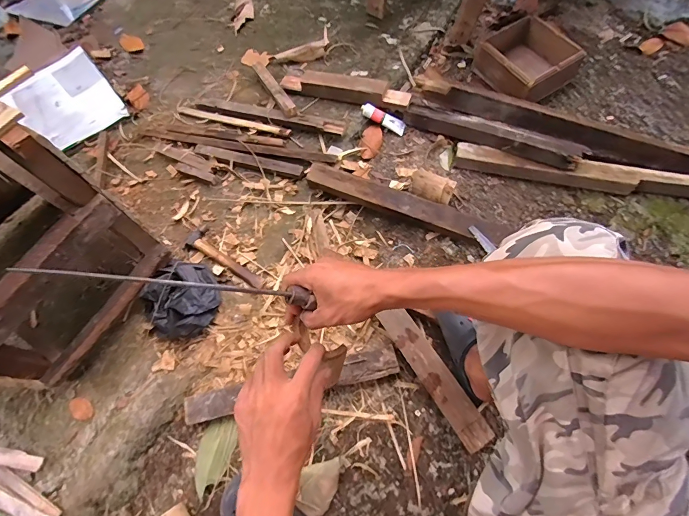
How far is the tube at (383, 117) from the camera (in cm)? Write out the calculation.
Opposite edges: (361, 106), (404, 130)
Physical span parallel to the image plane ≈ 14.5 cm
Span in pixels = sqrt((404 - 361)^2 + (130 - 106)^2) = 49 px
Focal length ≈ 370 px
Depth = focal length * physical span / span in pixels = 370 * 14.5 / 49 = 109.5 cm
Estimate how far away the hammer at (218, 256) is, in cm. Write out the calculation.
Opposite edges: (188, 237), (263, 284)
Physical span parallel to the image plane ≈ 22.1 cm
Span in pixels = sqrt((263 - 188)^2 + (284 - 237)^2) = 89 px
Depth = focal length * physical span / span in pixels = 370 * 22.1 / 89 = 91.9 cm
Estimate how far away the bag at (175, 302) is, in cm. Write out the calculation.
Opposite edges: (176, 259), (176, 340)
Physical span parallel to the image plane ≈ 18.7 cm
Span in pixels = 340 - 259 = 81 px
Depth = focal length * physical span / span in pixels = 370 * 18.7 / 81 = 85.4 cm
